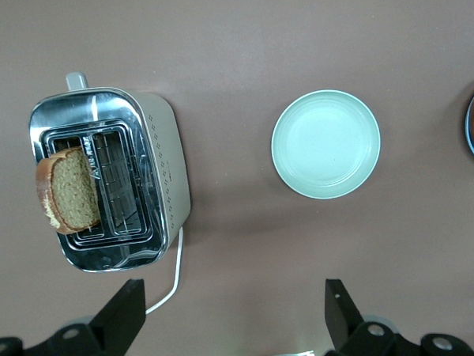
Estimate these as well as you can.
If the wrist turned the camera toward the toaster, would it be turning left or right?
left
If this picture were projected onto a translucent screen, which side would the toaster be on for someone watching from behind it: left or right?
right
